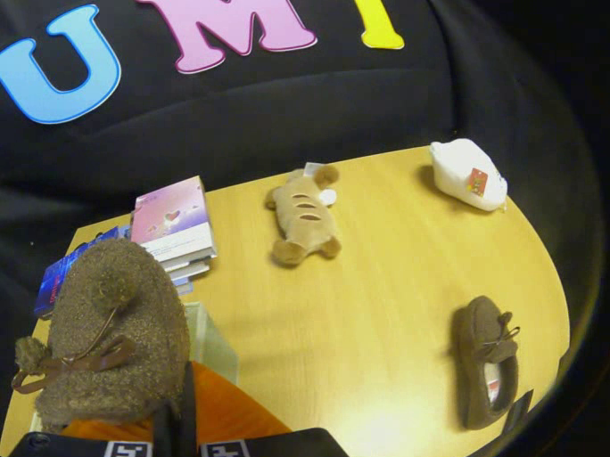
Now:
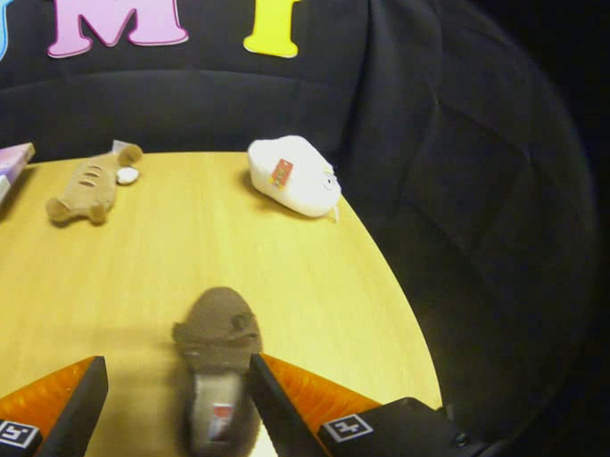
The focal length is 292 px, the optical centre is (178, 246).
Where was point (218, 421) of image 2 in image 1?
[492, 393]
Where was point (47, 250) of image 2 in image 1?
[293, 296]
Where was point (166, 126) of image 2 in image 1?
[318, 133]
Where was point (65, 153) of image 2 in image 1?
[223, 180]
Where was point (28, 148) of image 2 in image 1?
[199, 183]
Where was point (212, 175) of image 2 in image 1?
[395, 182]
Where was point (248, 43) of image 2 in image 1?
[366, 39]
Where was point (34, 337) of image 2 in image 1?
[338, 386]
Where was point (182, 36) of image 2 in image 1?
[311, 38]
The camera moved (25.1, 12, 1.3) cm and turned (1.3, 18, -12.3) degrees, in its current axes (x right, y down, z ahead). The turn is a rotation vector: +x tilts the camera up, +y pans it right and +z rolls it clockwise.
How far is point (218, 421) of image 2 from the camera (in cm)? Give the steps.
In image 1: (492, 393)
Lens distortion: too large to triangulate
Depth by eye ~ 19.1 cm
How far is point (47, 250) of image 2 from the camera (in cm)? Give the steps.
In image 1: (293, 296)
Lens distortion: too large to triangulate
Depth by eye ~ 46.8 cm
